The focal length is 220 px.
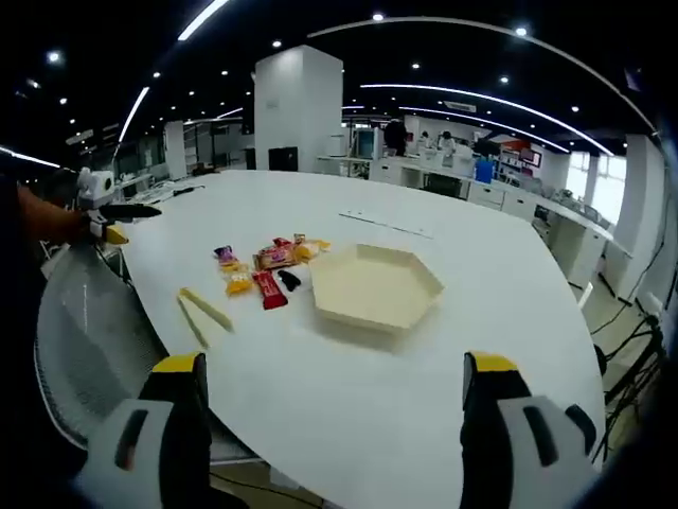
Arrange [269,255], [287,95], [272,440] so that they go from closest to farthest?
[272,440] → [269,255] → [287,95]

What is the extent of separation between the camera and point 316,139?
9.581 ft

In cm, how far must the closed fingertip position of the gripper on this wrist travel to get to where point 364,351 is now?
14.2

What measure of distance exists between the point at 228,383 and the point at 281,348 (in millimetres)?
81

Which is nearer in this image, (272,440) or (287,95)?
(272,440)

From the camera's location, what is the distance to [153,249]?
0.47 metres

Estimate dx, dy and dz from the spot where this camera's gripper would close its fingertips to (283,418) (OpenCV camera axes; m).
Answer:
(-0.062, 0.103, 0.047)

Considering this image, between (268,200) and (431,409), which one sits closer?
(431,409)

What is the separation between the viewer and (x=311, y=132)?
281.3cm

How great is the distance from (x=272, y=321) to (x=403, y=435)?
220mm

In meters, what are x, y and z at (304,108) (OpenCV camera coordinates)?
(-0.421, -2.040, 2.551)

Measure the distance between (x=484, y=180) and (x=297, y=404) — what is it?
2.61 m

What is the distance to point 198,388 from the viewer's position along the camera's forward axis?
0.07 m

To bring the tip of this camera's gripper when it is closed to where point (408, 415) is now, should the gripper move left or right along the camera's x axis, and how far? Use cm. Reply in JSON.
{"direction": "right", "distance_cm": 6.3}

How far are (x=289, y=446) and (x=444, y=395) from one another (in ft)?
0.56

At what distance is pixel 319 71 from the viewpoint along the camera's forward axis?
245.8cm

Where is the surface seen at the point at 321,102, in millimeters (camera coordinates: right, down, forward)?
(-205, -2315, 2745)

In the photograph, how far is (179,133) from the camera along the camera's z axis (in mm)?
4131

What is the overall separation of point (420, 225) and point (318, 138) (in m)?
2.91

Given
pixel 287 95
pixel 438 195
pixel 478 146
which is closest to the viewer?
pixel 438 195

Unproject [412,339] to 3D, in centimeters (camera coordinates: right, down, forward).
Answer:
(10.2, 10.8, 26.9)

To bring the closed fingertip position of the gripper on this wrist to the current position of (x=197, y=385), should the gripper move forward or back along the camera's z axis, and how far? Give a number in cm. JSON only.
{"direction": "back", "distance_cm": 6.0}

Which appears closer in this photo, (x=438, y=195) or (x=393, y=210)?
(x=393, y=210)

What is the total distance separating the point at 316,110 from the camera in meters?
2.73

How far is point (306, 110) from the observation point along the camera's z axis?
8.519 ft

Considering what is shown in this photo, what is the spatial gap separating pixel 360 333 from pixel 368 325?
25mm

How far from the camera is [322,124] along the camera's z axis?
115.07 inches
